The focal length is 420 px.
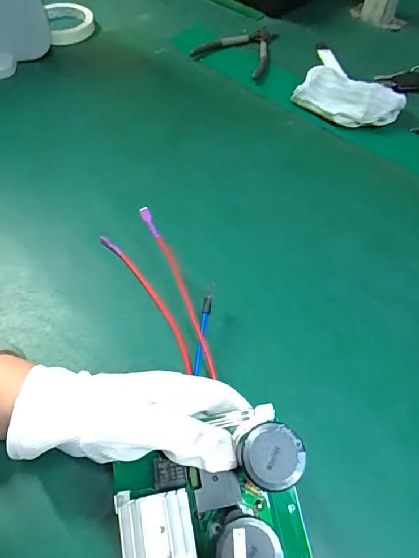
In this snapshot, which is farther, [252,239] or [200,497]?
[252,239]

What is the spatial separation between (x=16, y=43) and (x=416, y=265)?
57.7 cm

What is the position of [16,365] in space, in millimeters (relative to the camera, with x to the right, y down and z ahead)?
(-129, 58, 277)

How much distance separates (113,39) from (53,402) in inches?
22.62

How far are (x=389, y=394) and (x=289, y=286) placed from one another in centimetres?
12.5

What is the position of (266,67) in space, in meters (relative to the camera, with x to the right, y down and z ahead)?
(0.082, -0.303, 0.596)

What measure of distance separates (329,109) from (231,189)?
176 mm

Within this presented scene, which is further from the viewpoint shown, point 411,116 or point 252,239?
point 411,116

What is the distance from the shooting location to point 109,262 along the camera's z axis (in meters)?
0.398

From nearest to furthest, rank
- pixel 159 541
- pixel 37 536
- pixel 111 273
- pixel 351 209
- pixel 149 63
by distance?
1. pixel 159 541
2. pixel 37 536
3. pixel 111 273
4. pixel 351 209
5. pixel 149 63

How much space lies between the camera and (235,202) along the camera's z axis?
1.444 ft

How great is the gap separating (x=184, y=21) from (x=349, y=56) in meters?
0.267

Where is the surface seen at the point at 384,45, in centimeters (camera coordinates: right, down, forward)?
(27.7, -37.1, 66.2)

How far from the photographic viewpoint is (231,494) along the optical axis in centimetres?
24.2

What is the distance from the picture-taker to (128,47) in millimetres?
617

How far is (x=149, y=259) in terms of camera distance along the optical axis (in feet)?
1.307

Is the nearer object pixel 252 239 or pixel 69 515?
pixel 69 515

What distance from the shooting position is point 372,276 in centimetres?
40.3

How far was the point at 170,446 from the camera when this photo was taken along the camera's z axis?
23.7 centimetres

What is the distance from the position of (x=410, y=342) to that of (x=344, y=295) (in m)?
0.068

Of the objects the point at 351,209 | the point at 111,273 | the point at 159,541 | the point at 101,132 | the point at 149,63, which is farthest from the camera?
the point at 149,63

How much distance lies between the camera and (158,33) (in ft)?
2.119

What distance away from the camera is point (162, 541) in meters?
0.230
